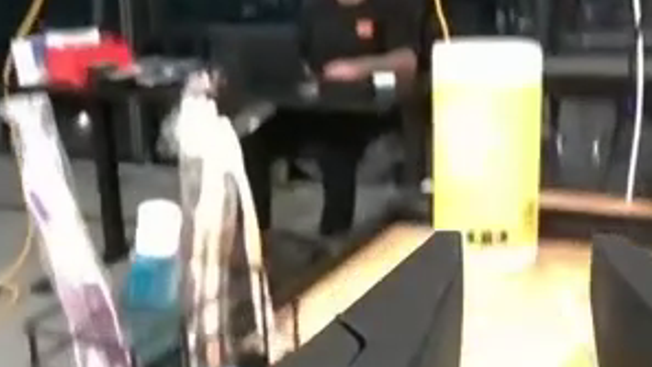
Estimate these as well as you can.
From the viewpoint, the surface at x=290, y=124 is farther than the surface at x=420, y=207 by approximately 171cm.
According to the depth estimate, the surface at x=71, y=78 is 269cm from the camera.
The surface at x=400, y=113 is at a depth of 232cm.
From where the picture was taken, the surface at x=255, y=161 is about 267cm away.
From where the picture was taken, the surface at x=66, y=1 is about 442cm away.
